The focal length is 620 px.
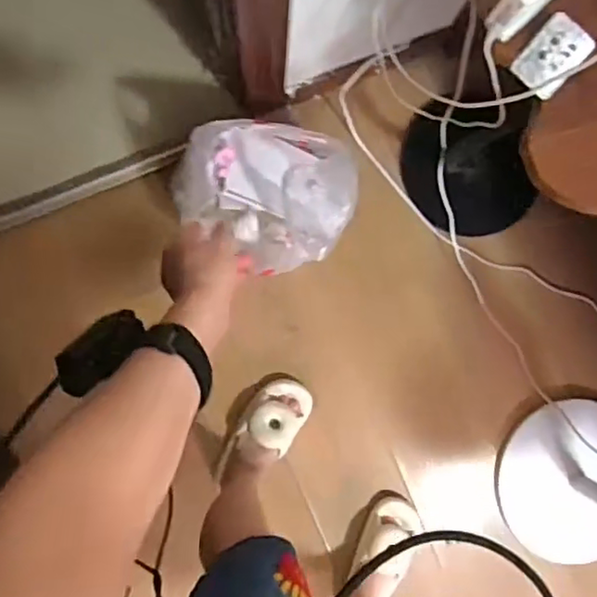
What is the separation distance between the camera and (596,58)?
64.0 cm

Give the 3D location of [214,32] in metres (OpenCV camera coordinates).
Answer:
(-0.172, -0.553, 1.302)

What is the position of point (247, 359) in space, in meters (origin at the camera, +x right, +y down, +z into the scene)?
(-0.100, 0.124, 1.297)

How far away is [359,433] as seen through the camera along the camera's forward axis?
1318mm

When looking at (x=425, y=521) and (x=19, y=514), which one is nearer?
(x=19, y=514)

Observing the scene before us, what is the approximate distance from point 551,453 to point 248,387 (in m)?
0.662

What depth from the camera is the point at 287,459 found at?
129.7 cm

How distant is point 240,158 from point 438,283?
18.96 inches

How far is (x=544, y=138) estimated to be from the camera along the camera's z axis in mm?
672

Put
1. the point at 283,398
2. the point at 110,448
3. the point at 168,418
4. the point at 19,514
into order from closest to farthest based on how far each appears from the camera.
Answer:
1. the point at 19,514
2. the point at 110,448
3. the point at 168,418
4. the point at 283,398

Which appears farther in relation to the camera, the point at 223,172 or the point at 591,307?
the point at 591,307

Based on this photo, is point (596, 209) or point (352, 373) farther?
point (352, 373)

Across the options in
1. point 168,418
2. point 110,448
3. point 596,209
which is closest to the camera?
point 110,448

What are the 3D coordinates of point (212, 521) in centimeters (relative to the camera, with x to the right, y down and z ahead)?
(-12.6, 33.5, 96.2)

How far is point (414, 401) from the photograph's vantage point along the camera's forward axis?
4.294 ft

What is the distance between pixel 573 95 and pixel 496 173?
0.630 meters

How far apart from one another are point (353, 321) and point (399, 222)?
22.9 cm

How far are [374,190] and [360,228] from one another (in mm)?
83

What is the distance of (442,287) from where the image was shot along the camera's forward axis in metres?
1.273

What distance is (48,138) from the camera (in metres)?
1.272

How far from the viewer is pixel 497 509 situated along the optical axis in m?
1.263

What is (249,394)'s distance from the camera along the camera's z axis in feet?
4.034

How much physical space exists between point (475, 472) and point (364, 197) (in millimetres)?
614
